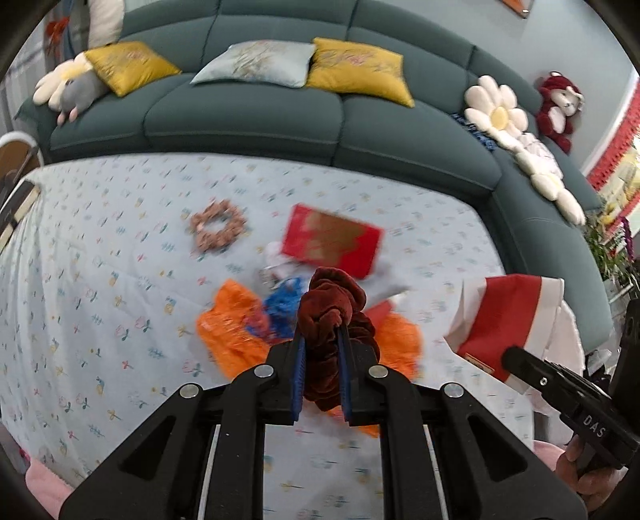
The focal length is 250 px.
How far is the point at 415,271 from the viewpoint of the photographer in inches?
12.94

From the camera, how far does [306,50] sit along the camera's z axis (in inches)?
30.59

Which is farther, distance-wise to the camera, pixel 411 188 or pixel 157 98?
pixel 157 98

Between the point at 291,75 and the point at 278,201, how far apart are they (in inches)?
26.20

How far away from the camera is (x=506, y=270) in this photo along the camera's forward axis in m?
0.77

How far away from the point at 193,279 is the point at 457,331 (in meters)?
0.27

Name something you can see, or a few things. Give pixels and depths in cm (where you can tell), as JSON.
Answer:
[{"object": "orange wrapper", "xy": [231, 331], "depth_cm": 21.1}, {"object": "dark red velvet scrunchie", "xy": [334, 309], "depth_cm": 11.1}, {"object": "red packet", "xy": [332, 241], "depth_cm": 23.1}, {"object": "flowered tablecloth", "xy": [99, 280]}, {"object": "dark green sofa", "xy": [239, 115], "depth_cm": 64.9}, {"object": "pink scrunchie", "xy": [219, 230], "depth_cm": 30.4}]

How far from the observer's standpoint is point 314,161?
799mm

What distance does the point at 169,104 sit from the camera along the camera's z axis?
613 millimetres

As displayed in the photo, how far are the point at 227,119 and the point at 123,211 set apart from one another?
0.52 m

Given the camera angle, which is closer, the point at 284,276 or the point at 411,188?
the point at 284,276

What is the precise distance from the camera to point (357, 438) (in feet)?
0.65

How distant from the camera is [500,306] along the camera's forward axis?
0.14 m

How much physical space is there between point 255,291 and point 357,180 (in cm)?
26.8

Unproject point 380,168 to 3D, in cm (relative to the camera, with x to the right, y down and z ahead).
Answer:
(20.8, -32.1, 80.4)

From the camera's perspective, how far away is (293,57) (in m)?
0.71

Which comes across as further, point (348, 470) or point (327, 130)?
point (327, 130)

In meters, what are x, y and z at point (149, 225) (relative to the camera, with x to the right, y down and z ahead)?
(-0.243, -0.048, 0.284)
